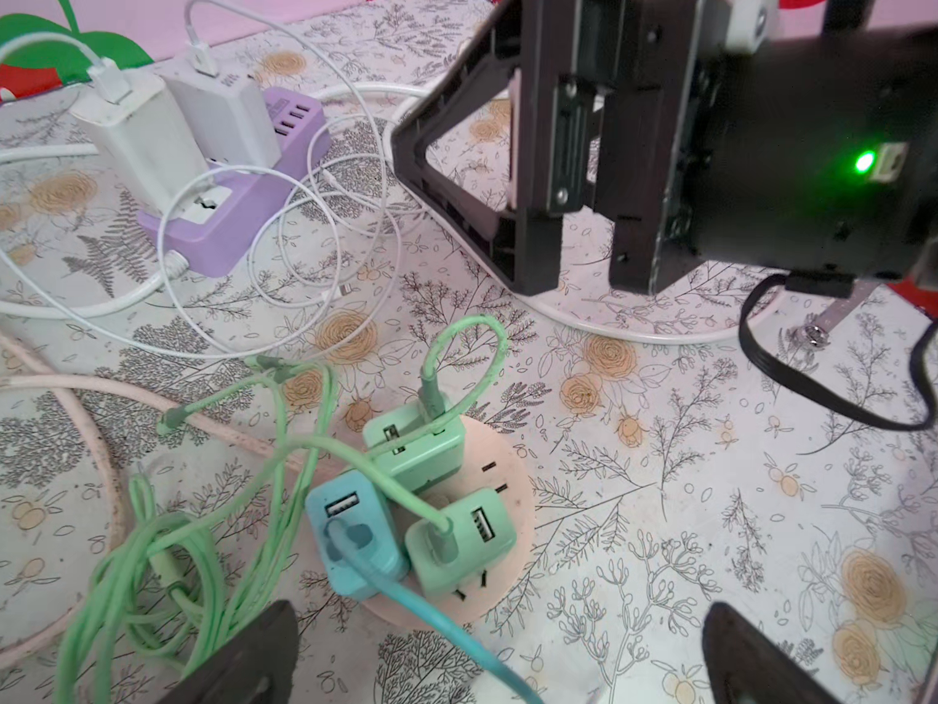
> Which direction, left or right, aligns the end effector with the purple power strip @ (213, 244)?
Left.
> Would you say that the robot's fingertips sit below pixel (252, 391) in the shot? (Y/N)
Y.
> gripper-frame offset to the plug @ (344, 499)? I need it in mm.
The TCP reaches the plug @ (344, 499) after a tool-frame translation of 61 millimetres to the left, 23 millimetres down and 66 millimetres forward.
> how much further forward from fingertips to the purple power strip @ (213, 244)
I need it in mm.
Looks like 220 millimetres.
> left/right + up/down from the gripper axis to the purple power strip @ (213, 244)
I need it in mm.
Move 185 millimetres to the left and 43 millimetres up.
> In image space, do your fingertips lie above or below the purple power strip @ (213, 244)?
The fingertips appear below the purple power strip @ (213, 244) in the shot.
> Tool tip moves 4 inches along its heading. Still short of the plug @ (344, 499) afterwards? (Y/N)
N
